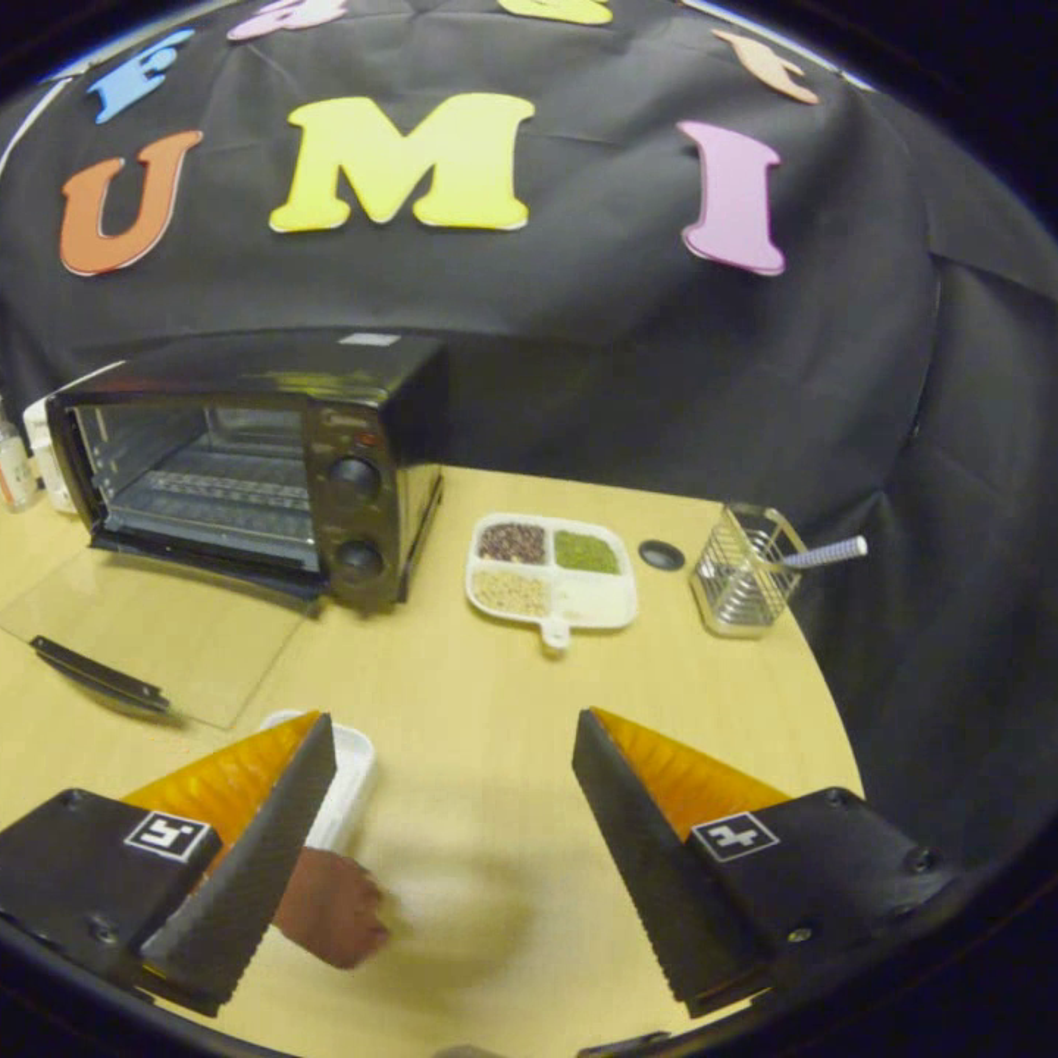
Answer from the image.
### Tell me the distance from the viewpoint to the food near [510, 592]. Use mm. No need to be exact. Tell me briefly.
Roughly 409 millimeters from the viewpoint.

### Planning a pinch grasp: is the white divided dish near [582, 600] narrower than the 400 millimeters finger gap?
yes

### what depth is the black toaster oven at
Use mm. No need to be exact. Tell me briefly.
Estimated at 555 millimeters.

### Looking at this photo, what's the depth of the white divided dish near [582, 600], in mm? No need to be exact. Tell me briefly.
It's roughly 408 millimeters from the lens.

